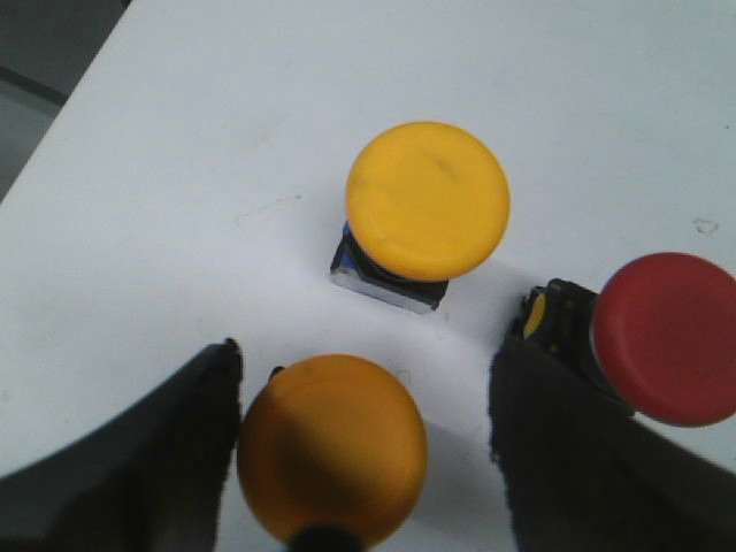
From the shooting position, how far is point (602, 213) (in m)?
0.211

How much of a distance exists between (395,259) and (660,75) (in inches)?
6.58

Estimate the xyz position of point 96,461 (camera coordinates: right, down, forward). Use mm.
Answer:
(-34, 27, 72)

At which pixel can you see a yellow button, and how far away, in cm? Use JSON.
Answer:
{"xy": [335, 450], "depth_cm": 11.1}

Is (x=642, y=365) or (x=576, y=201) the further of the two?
(x=576, y=201)

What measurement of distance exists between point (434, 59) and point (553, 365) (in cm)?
15.0

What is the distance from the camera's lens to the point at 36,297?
188 mm

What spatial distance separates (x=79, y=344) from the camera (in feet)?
0.608

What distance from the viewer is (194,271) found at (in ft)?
0.637

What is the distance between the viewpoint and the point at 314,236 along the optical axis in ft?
0.658

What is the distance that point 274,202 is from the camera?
202mm

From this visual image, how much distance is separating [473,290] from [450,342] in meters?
0.020

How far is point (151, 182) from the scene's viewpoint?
0.658 ft

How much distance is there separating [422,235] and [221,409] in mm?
55

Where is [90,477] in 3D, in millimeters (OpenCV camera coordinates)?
(-33, 27, 67)

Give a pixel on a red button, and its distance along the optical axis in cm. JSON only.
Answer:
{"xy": [667, 338], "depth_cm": 12.4}

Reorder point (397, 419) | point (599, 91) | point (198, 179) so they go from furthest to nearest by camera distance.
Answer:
point (599, 91), point (198, 179), point (397, 419)

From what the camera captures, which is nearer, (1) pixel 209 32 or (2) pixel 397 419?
(2) pixel 397 419

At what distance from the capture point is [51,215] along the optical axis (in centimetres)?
19.5
